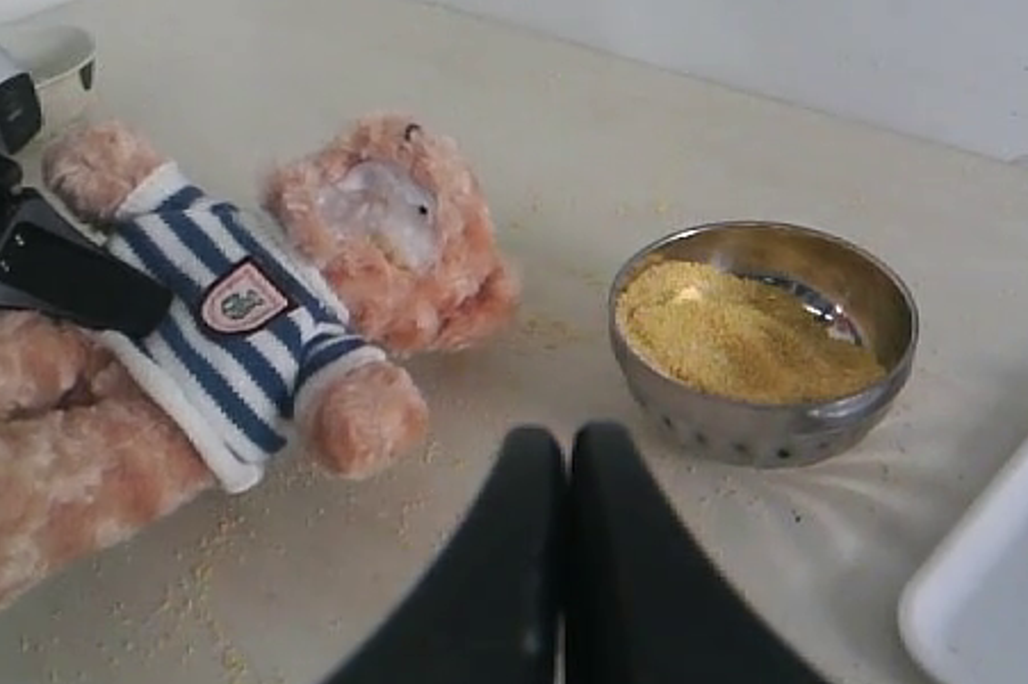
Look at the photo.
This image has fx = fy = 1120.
[request] Say the steel bowl at column 844, row 286 is blown rightward. Does it drift toward the edge or the middle of the image?
[reply] The edge
[request] Facing the same way as the lens, would the steel bowl at column 844, row 286 be off to your left or right?
[reply] Right
